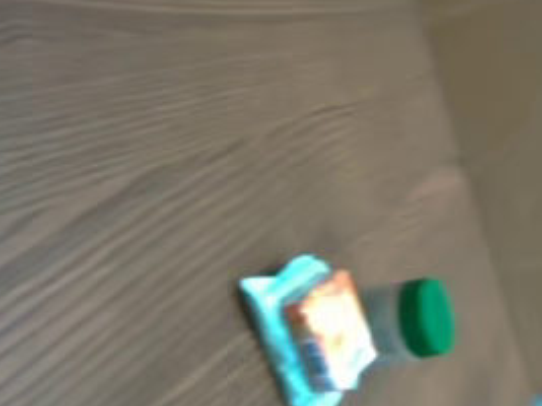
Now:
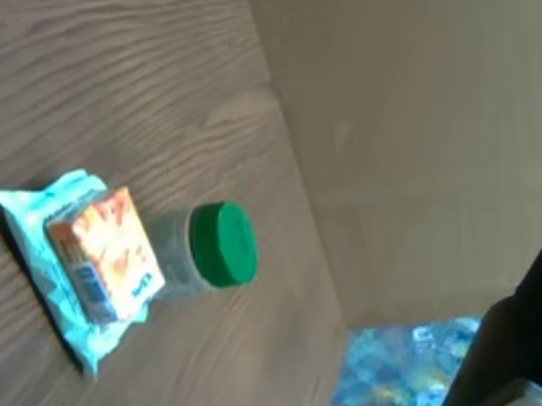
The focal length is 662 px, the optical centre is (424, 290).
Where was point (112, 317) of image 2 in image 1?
[331, 387]
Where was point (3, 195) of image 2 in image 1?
[247, 281]
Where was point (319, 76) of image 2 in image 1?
[504, 149]
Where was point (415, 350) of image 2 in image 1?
out of view
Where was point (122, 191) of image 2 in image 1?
[341, 274]
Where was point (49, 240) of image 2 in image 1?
[282, 319]
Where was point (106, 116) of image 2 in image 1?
[324, 204]
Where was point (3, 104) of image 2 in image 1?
[248, 202]
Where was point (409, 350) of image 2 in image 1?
out of view
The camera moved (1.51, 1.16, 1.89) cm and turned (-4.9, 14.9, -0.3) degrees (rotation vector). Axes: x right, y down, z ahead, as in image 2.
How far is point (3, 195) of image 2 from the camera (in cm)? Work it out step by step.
Match in image 1: (247, 281)
Lens distortion: too large to triangulate
Depth by eye ≈ 37.4 cm
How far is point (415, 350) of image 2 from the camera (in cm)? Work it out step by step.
Match in image 1: out of view, so can't triangulate
Depth by eye ≈ 105.0 cm
